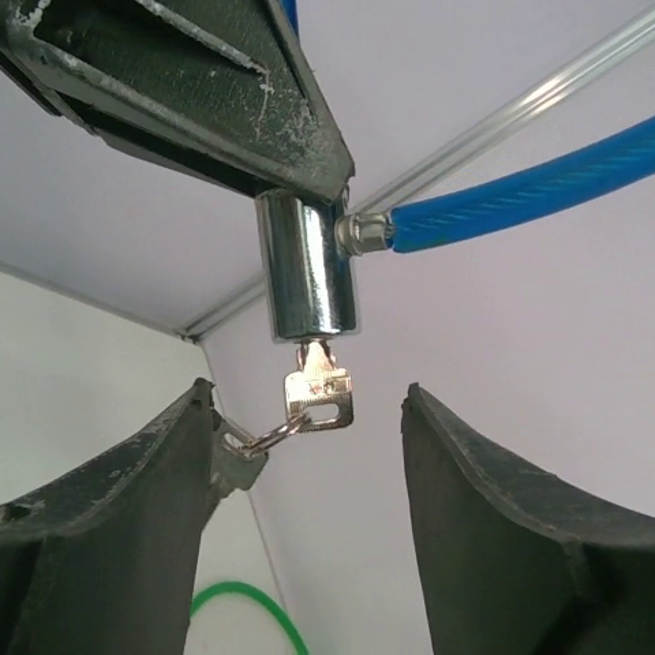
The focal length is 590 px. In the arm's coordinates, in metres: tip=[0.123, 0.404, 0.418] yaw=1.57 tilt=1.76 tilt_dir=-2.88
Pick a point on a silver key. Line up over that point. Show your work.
Silver key: pixel (318, 393)
Where the gripper would land: (308, 394)
Error right in the picture: about 0.002 m
Error up in the picture: about 0.001 m
Picture right, in the arm's axes = (cos(yaw), sin(yaw)) = (cos(1.57), sin(1.57)) = (0.001, 1.000)
Picture up, in the arm's axes = (-sin(yaw), cos(yaw)) = (-1.000, 0.001)
Move = error right * picture right + error up * picture up = 0.002 * (0.001, 1.000) + 0.001 * (-1.000, 0.001) = (-0.001, 0.002) m
Goal = tip + move = (0.123, 0.404) + (-0.001, 0.002) = (0.122, 0.406) m
Length of the move = sqrt((-0.001)^2 + 0.002^2) = 0.002 m
Lined up before the move (within 0.02 m)? 0.002 < 0.02, so yes
